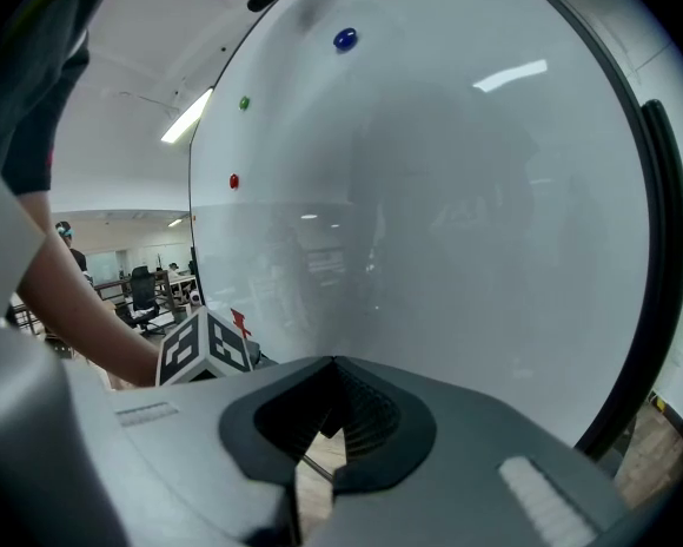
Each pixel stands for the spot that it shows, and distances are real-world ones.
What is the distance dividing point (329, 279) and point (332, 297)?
21mm

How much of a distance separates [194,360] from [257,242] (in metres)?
0.220

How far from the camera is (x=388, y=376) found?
78 mm

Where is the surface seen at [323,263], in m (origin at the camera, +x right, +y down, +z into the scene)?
(-0.020, -0.011, 0.198)

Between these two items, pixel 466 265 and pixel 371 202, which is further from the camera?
pixel 371 202

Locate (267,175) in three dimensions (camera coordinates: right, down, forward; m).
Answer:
(-0.108, -0.146, 0.230)

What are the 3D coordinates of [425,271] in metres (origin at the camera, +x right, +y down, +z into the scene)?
(0.066, -0.001, 0.134)

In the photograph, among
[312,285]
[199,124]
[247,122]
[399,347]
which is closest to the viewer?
[399,347]

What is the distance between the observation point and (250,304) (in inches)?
14.10

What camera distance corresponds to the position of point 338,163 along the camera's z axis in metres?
0.158

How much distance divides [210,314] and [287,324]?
143 millimetres

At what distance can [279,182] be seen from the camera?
21.6 cm

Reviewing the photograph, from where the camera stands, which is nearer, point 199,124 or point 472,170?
point 472,170

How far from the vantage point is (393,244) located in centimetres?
14.5

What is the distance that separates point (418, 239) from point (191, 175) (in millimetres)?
1054

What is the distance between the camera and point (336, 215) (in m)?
0.173

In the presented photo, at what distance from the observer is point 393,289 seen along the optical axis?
0.153 m

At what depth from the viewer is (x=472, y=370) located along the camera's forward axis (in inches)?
4.76

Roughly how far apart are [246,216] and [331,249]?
209 mm

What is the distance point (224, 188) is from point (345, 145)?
0.357m

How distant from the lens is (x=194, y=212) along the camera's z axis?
24.84 inches

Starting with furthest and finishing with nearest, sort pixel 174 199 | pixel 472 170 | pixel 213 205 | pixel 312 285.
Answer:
pixel 174 199 > pixel 213 205 > pixel 312 285 > pixel 472 170

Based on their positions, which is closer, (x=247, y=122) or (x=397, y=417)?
(x=397, y=417)
